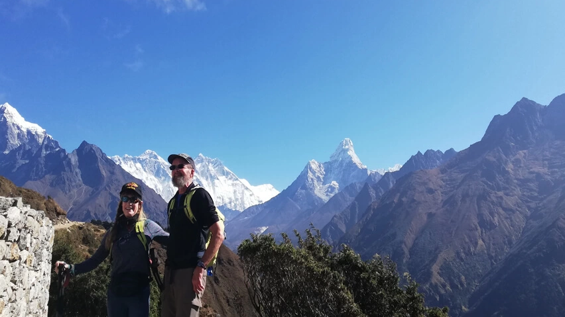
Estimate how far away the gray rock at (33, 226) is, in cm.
671.5
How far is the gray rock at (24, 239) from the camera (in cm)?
631.6
